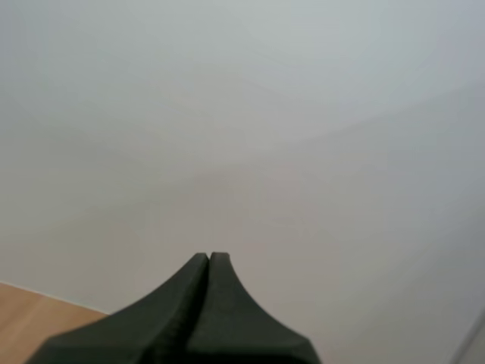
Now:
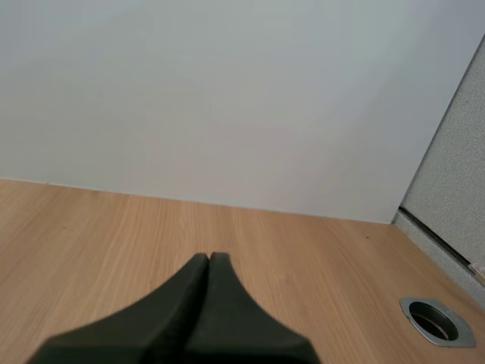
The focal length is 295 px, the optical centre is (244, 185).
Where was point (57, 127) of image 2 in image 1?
[95, 265]
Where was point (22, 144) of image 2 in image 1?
[62, 274]
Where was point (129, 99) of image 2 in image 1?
[162, 252]
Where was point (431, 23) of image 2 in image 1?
[460, 221]
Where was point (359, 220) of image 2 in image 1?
out of view
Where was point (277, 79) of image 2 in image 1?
[303, 252]
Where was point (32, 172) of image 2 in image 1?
[65, 298]
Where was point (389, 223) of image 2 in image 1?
out of view
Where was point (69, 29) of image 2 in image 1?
[124, 194]
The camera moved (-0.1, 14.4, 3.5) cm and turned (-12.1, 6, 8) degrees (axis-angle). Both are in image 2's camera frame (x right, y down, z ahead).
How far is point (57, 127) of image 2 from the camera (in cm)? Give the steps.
In image 1: (95, 265)
Lens distortion: small
Without the rotation = (95, 265) rotated by (12.1, -6, -8) degrees = (70, 226)
Shift in y = 226 - 127 = 99 px
Pixels from centre = 226 - 185 = 41 px
Depth = (focal length · move down - pixels from centre · move ahead) / shift = (295 · 14.4 - 41 · 3.5) / 99 = (4248 - 143.5) / 99 = 4104.5 / 99 = 41.5 cm
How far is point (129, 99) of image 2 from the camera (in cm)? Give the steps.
In image 1: (162, 252)
Lens distortion: small
Without the rotation = (162, 252) rotated by (12.1, -6, -8) degrees = (137, 203)
Shift in y = 203 - 99 = 104 px
Pixels from centre = 203 - 185 = 18 px
Depth = (focal length · move down - pixels from centre · move ahead) / shift = (295 · 14.4 - 18 · 3.5) / 104 = (4248 - 63) / 104 = 4185 / 104 = 40.2 cm
